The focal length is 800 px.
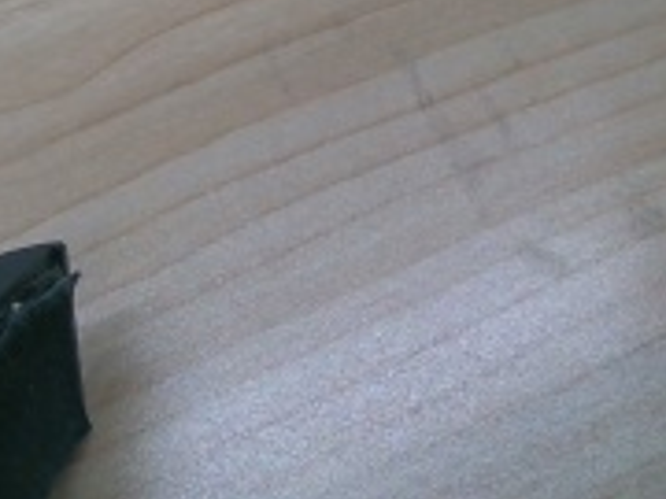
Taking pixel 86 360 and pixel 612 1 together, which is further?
pixel 612 1

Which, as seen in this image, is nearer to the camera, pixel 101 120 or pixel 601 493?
pixel 601 493

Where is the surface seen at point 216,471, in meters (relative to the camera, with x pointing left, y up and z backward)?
(0.014, -0.027, -0.099)

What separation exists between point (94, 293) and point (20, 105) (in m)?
0.03

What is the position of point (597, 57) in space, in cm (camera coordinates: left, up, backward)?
(-4.2, 3.0, -12.5)

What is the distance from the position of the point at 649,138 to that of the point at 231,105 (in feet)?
0.21

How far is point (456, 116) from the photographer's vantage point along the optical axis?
0.396ft

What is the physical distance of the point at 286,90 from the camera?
0.12 m

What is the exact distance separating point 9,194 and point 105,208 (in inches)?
0.57

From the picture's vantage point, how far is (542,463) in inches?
3.91

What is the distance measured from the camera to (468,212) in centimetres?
11.4

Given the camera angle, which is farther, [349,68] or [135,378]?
[349,68]

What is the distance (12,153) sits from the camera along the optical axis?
4.64 inches

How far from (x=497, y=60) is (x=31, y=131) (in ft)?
0.24

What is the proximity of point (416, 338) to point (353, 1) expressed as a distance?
58mm

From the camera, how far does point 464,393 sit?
0.338 feet

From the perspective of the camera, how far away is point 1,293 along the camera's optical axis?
0.07 metres

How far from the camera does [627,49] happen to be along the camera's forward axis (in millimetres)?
126

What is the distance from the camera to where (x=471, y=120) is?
12.0 centimetres

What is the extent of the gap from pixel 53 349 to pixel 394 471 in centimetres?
4.4

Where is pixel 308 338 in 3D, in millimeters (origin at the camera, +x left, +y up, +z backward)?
(3, -12, -106)
